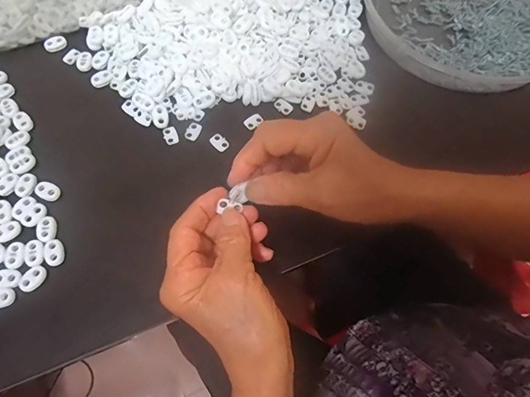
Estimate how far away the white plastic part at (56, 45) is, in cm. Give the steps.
Edges: (43, 44), (67, 44)
Physical size: about 2.5 cm
Size in pixels = 67 - 43 = 24 px
Focal length: about 370 px
Depth = focal length * physical size / size in pixels = 370 * 2.5 / 24 = 38.5 cm
